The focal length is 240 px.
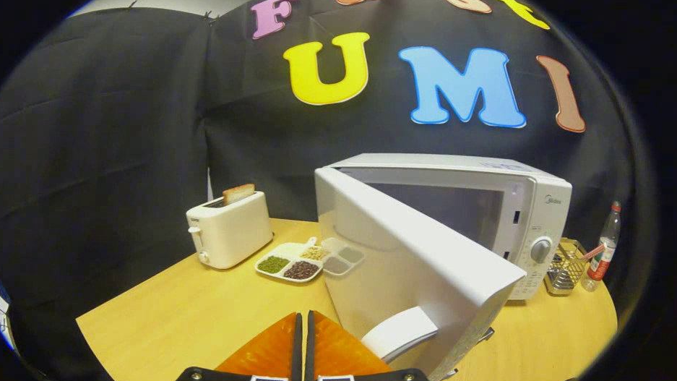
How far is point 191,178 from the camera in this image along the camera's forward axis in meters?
0.854

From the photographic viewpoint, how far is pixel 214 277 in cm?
45.5

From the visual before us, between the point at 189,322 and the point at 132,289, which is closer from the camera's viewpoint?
the point at 189,322

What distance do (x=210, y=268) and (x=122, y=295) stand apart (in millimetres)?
275

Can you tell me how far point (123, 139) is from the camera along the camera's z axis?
0.555 meters

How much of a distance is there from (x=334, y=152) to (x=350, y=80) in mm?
278

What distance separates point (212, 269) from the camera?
49.4cm

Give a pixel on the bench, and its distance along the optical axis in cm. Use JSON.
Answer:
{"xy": [188, 320], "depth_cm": 30.2}

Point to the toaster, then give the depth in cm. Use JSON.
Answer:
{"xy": [230, 230], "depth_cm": 49.4}

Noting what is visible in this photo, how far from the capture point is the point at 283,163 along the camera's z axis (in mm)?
822

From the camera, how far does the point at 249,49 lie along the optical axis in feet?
2.490

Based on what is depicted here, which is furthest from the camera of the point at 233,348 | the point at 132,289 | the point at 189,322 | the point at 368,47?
the point at 368,47

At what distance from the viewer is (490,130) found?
543 mm

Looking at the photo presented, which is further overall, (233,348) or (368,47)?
(368,47)

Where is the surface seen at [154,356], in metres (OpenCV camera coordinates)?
(-0.289, 0.294, 0.194)

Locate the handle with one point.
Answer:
(401, 333)

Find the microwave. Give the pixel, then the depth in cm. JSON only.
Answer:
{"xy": [513, 204], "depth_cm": 28.6}

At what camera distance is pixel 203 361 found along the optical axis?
0.691 feet

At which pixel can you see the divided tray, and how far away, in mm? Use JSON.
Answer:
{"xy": [291, 262], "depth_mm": 515}

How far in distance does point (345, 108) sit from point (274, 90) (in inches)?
11.08

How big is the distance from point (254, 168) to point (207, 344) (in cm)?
72.7

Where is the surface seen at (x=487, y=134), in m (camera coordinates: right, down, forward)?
(0.419, -0.193, 0.553)
